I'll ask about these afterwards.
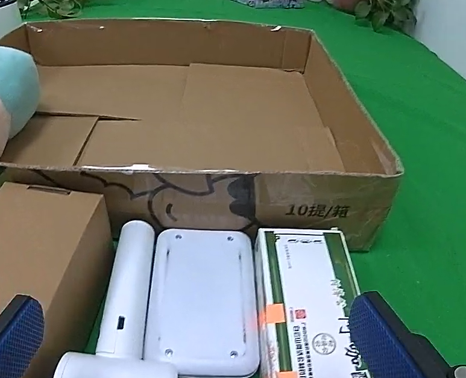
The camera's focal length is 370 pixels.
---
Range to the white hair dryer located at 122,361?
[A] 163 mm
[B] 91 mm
A
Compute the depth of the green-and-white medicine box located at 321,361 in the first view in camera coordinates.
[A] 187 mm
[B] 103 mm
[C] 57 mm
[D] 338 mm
A
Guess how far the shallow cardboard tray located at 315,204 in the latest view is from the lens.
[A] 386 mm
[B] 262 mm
B
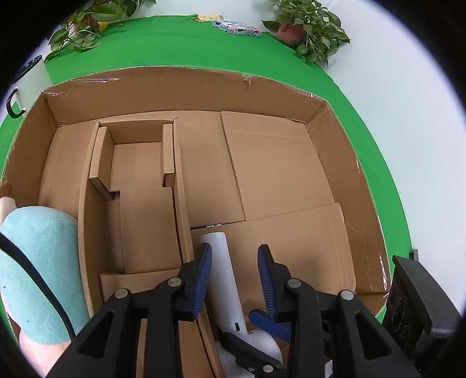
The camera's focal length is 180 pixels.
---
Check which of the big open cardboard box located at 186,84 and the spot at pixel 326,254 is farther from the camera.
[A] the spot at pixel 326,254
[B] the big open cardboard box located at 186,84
A
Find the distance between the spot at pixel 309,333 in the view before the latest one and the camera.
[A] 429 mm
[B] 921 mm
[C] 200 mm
C
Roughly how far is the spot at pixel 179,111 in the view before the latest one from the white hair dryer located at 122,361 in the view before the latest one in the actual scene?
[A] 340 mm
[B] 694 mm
A
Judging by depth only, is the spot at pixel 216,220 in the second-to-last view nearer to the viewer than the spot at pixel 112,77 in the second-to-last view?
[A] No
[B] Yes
B
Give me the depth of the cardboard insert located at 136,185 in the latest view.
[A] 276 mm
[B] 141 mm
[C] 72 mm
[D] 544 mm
B
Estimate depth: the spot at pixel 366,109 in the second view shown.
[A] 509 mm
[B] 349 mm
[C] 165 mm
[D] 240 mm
A
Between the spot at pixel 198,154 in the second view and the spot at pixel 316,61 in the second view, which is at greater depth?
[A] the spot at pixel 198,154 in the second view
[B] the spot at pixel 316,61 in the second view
B
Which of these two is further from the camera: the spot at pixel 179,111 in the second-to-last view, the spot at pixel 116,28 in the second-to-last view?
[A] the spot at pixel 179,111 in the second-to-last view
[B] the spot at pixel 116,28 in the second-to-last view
B
